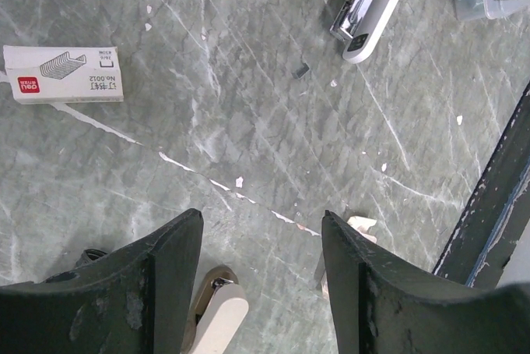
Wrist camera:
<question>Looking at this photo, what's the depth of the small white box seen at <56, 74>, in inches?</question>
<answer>Maybe 7.1 inches.</answer>
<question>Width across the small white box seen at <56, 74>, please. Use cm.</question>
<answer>That'd be about 2.9 centimeters.</answer>
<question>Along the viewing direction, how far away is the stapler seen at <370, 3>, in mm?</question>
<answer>Estimated at 262 millimeters.</answer>
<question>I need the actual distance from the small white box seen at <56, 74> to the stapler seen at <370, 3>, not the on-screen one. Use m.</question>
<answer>That's roughly 0.225 meters.</answer>
